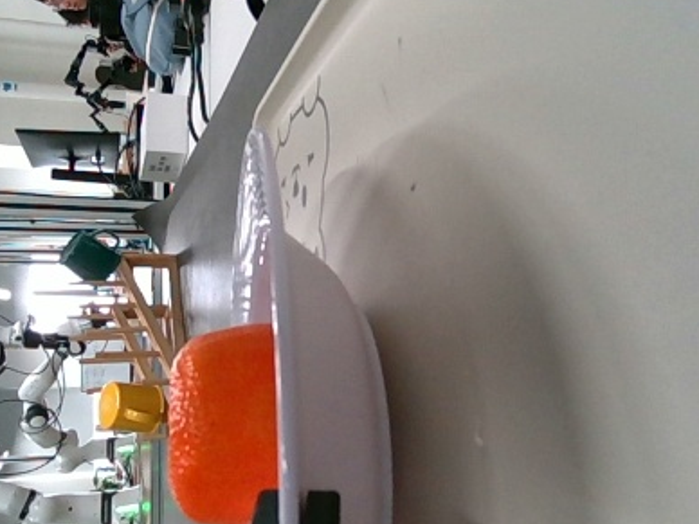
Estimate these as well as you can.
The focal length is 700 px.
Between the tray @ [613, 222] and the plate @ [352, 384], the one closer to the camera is the tray.
